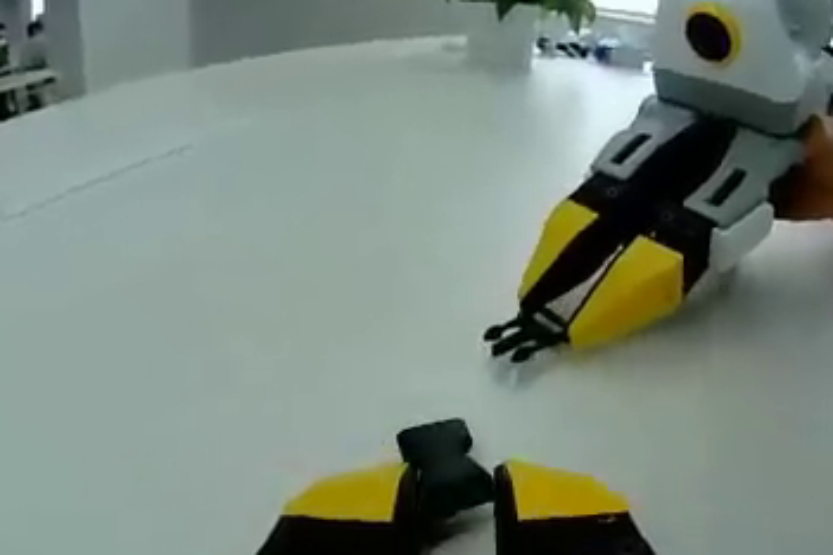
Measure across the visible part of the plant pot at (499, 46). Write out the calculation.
True span ≈ 13.1 cm
Opposite edges: (468, 37), (535, 37)
Span in the image = 535 - 468 = 67 px
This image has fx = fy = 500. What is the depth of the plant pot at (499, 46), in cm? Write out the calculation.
Distance from the camera = focal length × true span / span in the image = 500 × 13.1 / 67 = 97.8 cm
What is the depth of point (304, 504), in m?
0.08
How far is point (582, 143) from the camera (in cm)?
45.6
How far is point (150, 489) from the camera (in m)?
0.12
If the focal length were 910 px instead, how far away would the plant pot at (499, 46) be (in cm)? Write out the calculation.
Distance from the camera = focal length × true span / span in the image = 910 × 13.1 / 67 = 177.9 cm
